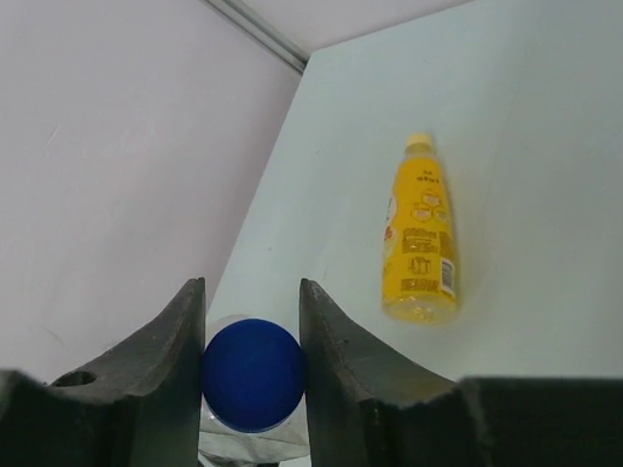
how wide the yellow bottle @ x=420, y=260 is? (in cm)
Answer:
6.3
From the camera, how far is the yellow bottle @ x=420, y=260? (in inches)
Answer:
17.3
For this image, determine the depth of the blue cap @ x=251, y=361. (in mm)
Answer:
125
